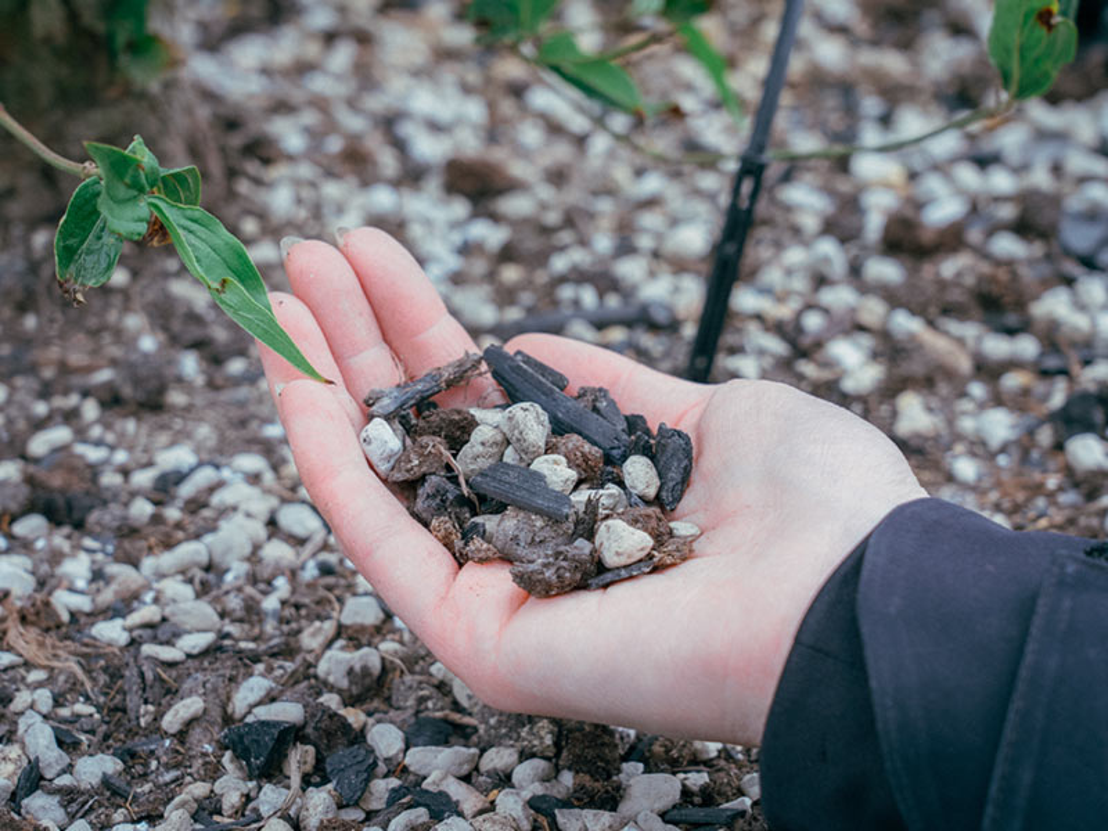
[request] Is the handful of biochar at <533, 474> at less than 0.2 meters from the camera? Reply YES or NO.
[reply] NO.
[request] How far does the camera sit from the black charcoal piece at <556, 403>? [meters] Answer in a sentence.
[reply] From the viewpoint of this photo, the black charcoal piece at <556, 403> is 0.407 meters away.
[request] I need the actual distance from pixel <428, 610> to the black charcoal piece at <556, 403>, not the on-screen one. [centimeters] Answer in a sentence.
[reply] Taking depth into account, pixel <428, 610> and the black charcoal piece at <556, 403> are 8.1 centimeters apart.
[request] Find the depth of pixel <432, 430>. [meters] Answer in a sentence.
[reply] The estimated depth of pixel <432, 430> from the camera is 0.396 meters.
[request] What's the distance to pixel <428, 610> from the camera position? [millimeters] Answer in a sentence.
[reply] From where the picture was taken, pixel <428, 610> is about 348 millimeters away.
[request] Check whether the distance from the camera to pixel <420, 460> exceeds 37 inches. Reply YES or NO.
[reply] NO.
